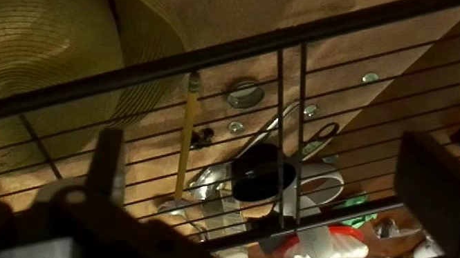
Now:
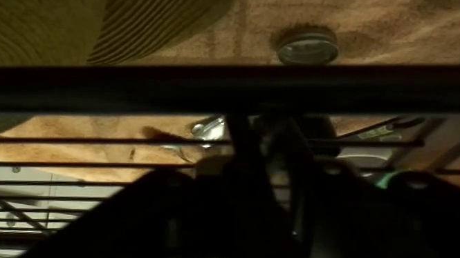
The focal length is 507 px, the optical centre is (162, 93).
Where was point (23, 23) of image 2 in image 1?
[93, 68]
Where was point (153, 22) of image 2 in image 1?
[147, 88]
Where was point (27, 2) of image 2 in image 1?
[93, 58]
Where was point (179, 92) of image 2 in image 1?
[168, 66]
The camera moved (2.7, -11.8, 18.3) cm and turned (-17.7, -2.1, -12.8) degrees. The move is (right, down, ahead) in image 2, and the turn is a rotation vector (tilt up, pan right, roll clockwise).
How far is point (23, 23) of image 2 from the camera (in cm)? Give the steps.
In image 1: (93, 68)
Lens distortion: small
With the camera's turn undone = (93, 68) rotated by (17.7, 2.1, 12.8) degrees = (134, -109)
Disparity in y = -109 − 23 = -132 px
Pixels from centre = -109 − 93 = -202 px
Depth = (focal length × move down − pixels from centre × move ahead) ÷ disparity = (507 × (-11.8) − (-202) × 18.3) ÷ (-132) = (-5982.6 − (-3696.6)) ÷ (-132) = -2286 ÷ (-132) = 17.3 cm
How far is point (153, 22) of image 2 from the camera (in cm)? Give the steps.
In image 1: (147, 88)
Lens distortion: small
With the camera's turn undone = (147, 88) rotated by (17.7, 2.1, 12.8) degrees = (185, -74)
Disparity in y = -74 − 22 = -96 px
Pixels from centre = -74 − 93 = -167 px
Depth = (focal length × move down − pixels from centre × move ahead) ÷ disparity = (507 × (-11.8) − (-167) × 18.3) ÷ (-96) = (-5982.6 − (-3056.1)) ÷ (-96) = -2926.5 ÷ (-96) = 30.5 cm
